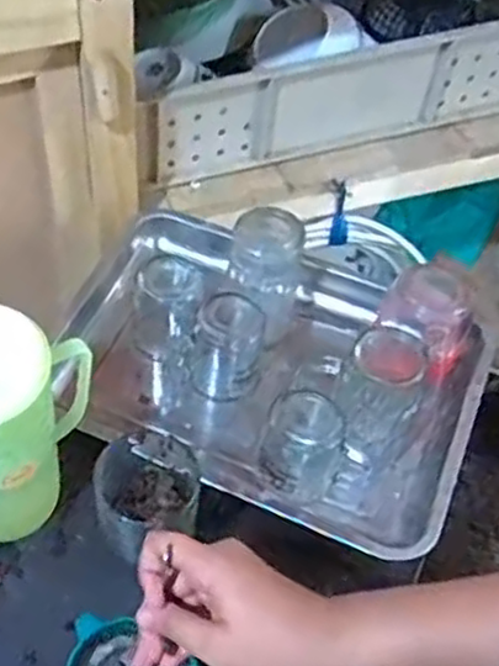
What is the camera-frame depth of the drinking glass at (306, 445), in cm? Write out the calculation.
Edges: (301, 387), (301, 502)
Physical size parallel to the image plane ≈ 9.7 cm
Size in the image = 502 − 387 = 115 px
Focal length ≈ 820 px
Depth = focal length × physical size ÷ size in the image = 820 × 9.7 ÷ 115 = 69.2 cm
